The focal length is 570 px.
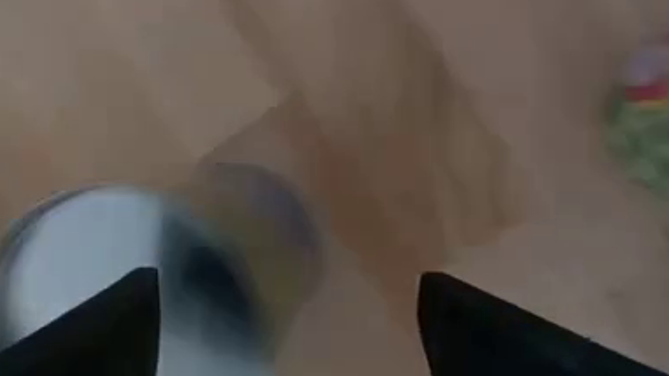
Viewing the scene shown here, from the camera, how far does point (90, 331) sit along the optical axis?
7.1 centimetres

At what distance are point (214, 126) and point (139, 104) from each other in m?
0.03

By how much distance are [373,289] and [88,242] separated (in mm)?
116

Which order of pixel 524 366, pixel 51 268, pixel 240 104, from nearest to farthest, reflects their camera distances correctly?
pixel 524 366 < pixel 51 268 < pixel 240 104

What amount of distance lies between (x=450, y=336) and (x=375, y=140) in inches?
4.31

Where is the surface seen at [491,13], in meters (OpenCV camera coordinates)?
(0.050, -0.056, 0.193)

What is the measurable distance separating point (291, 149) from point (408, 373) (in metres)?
0.09

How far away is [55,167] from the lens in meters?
0.21

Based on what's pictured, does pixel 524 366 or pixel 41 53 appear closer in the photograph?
pixel 524 366

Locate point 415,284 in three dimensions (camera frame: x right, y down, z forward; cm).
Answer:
(2.7, 3.3, 20.2)

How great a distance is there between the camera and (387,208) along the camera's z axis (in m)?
0.20

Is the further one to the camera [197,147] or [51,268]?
[197,147]

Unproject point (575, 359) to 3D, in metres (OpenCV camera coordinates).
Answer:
(0.030, 0.022, 0.075)

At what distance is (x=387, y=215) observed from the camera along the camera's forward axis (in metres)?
0.20

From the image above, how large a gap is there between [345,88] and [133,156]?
0.271 feet

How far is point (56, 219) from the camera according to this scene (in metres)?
0.11

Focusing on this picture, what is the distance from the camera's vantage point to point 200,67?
20.2 centimetres

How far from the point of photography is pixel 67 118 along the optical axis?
20.8 cm

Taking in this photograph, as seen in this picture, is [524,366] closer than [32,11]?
Yes

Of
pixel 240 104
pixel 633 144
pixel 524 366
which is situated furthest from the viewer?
pixel 240 104

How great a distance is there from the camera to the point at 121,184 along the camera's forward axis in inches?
8.19

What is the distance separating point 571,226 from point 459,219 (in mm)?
35

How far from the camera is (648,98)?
6.49 inches
